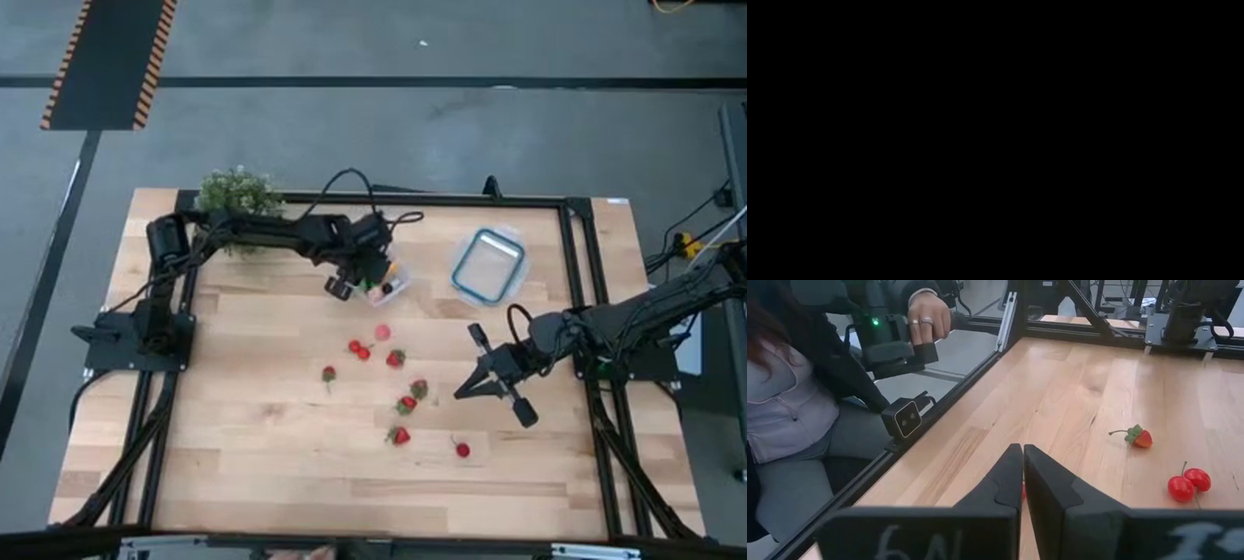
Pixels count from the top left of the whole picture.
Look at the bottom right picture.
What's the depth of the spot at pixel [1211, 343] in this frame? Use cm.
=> 51.0 centimetres
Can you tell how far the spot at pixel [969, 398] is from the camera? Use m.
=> 0.473 metres
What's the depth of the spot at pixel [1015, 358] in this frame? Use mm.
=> 589 millimetres
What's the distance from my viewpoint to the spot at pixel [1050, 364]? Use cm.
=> 55.3 centimetres
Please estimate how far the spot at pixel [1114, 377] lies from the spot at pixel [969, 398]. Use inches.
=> 11.1 inches
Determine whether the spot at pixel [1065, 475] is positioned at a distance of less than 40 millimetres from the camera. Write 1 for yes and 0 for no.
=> 0
